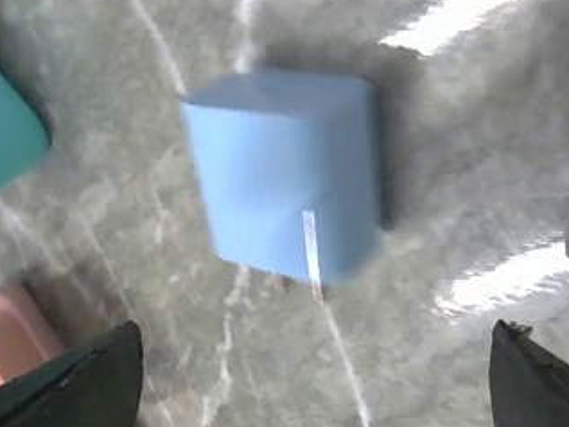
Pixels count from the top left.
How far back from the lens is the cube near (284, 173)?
153 mm
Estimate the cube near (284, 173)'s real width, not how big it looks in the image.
43 mm
